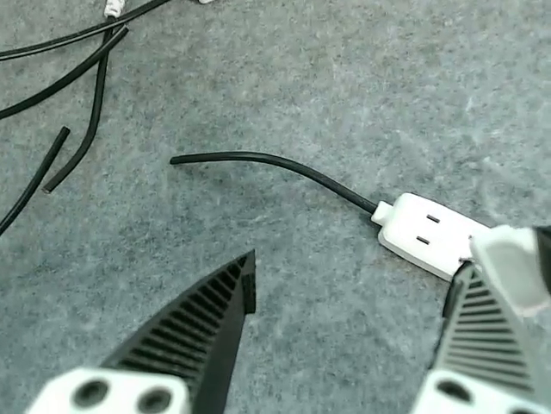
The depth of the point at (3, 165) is 9.8 inches.
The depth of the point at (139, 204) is 9.1 inches.
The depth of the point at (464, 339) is 3.5 inches.
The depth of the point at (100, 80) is 9.8 inches.
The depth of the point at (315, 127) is 9.0 inches.
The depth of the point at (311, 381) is 7.9 inches.
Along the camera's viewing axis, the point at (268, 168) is 8.9 inches out.
